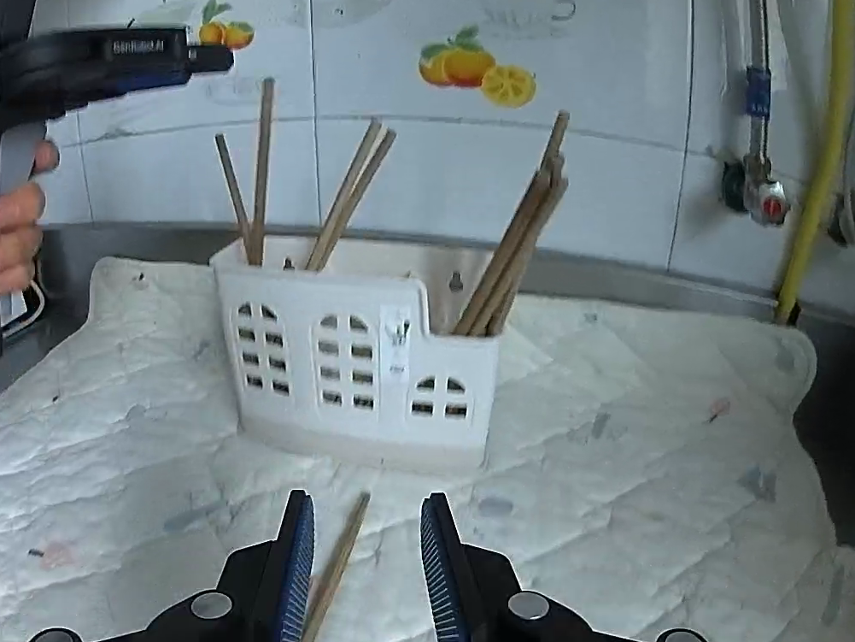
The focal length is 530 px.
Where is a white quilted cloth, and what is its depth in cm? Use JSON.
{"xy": [645, 487], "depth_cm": 33.5}
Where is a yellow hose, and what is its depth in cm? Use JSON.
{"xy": [797, 263], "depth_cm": 33.2}
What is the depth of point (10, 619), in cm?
24.6
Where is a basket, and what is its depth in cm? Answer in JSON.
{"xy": [342, 368], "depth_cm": 34.1}
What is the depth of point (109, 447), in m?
0.391
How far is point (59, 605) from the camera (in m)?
0.260
